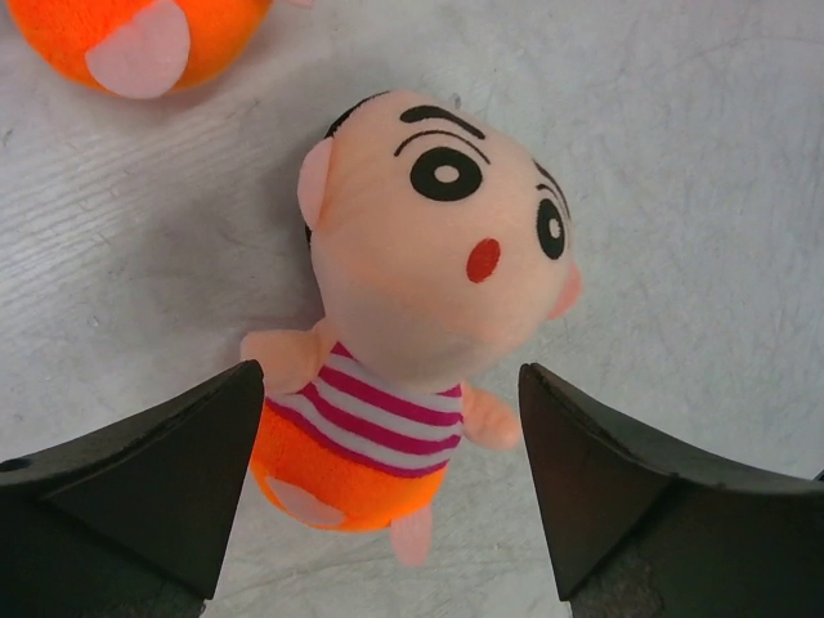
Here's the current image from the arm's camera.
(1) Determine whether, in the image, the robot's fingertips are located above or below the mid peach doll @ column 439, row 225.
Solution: In the image, the robot's fingertips are below the mid peach doll @ column 439, row 225.
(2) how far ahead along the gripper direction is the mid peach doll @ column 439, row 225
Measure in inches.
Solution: Roughly 1.5in ahead of the tips.
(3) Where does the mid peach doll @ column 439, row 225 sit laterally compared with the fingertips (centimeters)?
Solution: 1.4cm right.
